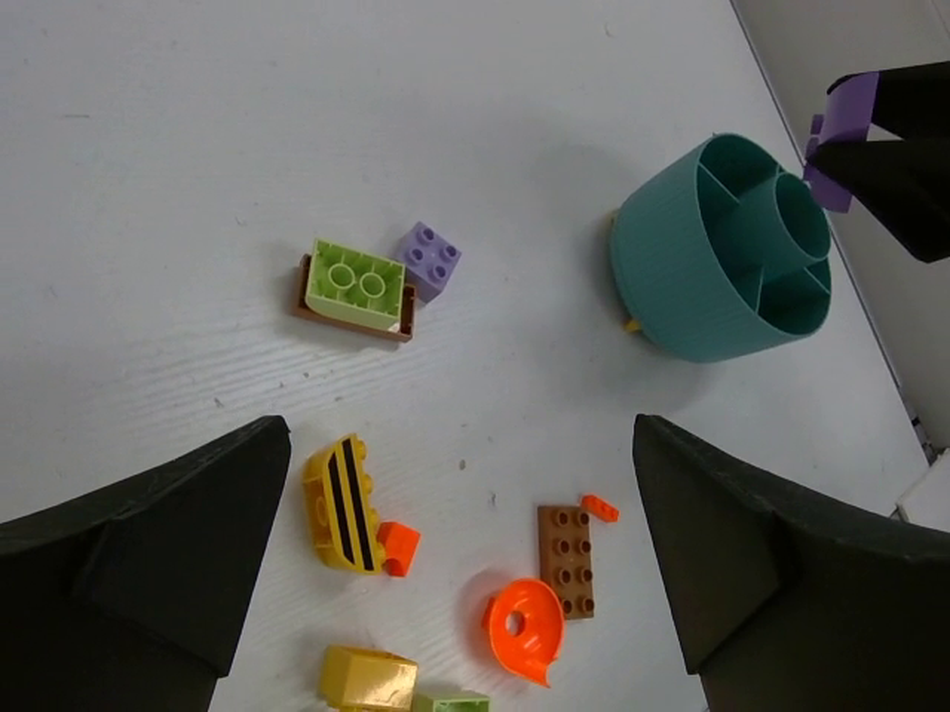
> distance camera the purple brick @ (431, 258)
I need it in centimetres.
Close to 32.9 centimetres.
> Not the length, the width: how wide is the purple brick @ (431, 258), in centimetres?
3.3 centimetres wide.
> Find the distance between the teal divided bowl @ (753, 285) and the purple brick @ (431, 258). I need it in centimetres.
About 20.9 centimetres.
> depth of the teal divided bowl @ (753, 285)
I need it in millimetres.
Maybe 372 millimetres.
